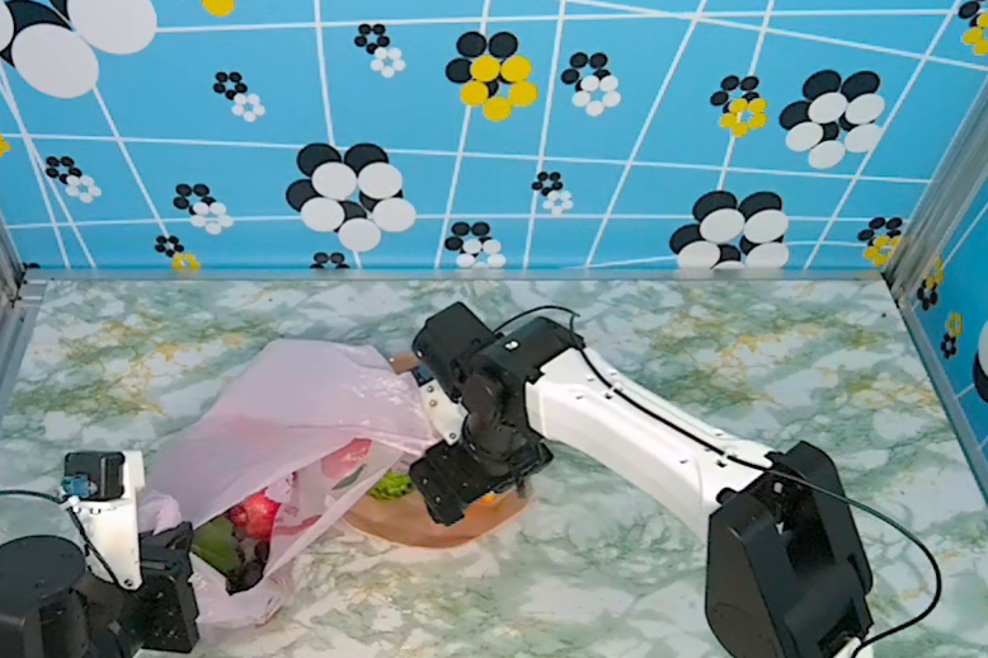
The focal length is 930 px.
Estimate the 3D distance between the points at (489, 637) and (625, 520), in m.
0.201
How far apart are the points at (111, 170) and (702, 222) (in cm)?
75.3
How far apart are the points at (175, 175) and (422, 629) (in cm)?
62.5
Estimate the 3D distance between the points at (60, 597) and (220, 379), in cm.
62.3
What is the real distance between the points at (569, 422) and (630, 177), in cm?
57.3
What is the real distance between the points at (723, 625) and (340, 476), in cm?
39.9
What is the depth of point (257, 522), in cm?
95.1
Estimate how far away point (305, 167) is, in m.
1.153
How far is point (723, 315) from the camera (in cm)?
118.3
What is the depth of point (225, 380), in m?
1.127
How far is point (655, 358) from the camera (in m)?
1.144
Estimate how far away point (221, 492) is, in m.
0.782
